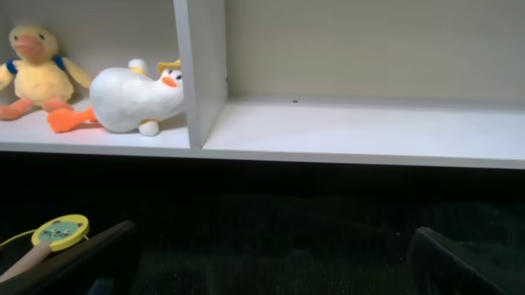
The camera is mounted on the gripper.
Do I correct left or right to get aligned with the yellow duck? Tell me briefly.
Should be left.

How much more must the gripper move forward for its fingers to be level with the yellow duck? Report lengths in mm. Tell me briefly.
That'd be 289 mm.

